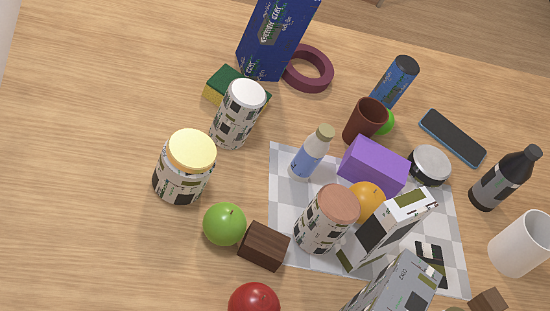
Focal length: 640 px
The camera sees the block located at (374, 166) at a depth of 113 cm.
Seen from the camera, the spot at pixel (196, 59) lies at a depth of 122 cm.
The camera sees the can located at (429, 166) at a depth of 122 cm.
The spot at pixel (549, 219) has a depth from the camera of 115 cm.
